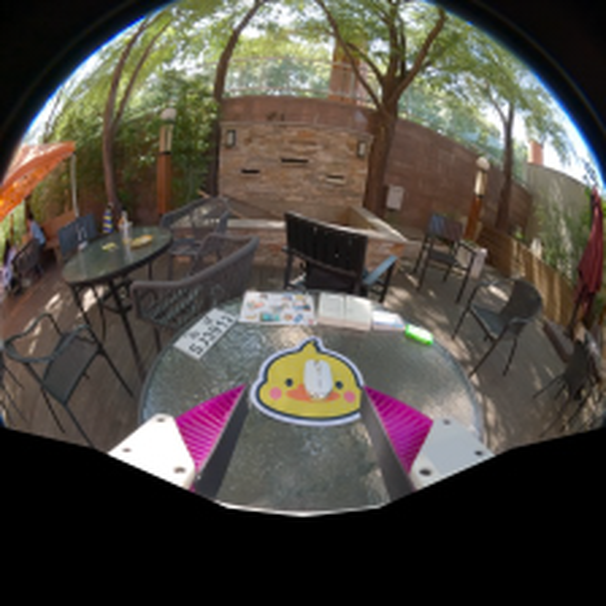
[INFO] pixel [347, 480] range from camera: 12 in
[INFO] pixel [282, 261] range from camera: 99 in
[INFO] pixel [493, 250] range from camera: 151 in
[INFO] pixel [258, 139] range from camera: 125 in
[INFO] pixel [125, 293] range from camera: 50 in
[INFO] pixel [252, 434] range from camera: 14 in
